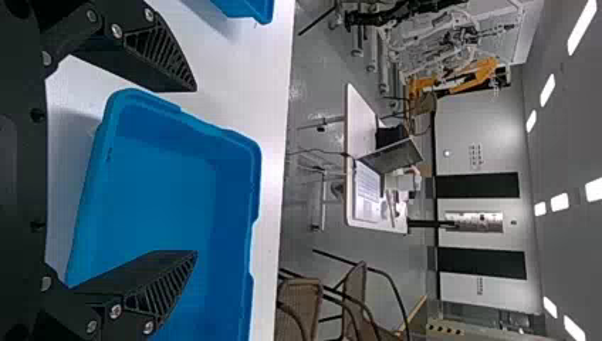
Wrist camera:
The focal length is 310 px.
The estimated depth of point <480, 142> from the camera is 6.94 m.
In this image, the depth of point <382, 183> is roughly 1.61 m.
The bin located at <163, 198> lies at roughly 0.42 m from the camera.
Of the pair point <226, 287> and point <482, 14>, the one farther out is point <482, 14>.
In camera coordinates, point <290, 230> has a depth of 2.15 m.
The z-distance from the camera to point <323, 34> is 2.84 m.
